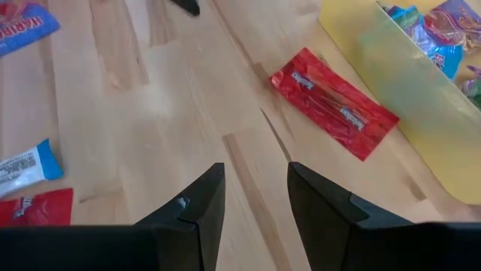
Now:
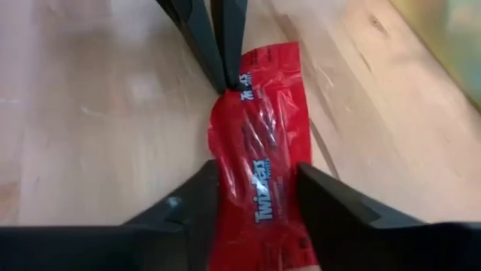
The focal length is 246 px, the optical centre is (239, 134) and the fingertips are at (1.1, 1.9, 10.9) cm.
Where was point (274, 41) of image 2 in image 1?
[253, 84]
